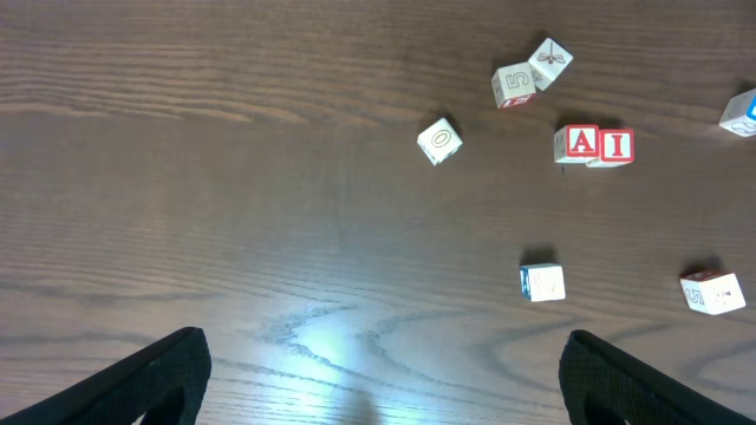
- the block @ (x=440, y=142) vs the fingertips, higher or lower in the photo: higher
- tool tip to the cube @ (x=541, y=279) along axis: 21.3 cm
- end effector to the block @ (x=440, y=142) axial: 27.7 cm
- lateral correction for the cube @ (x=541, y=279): right
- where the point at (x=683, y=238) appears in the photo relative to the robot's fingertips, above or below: above
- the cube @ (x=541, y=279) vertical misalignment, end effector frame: 13.3 cm down
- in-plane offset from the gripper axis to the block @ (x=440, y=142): 5.5 cm to the right, 2.5 cm down
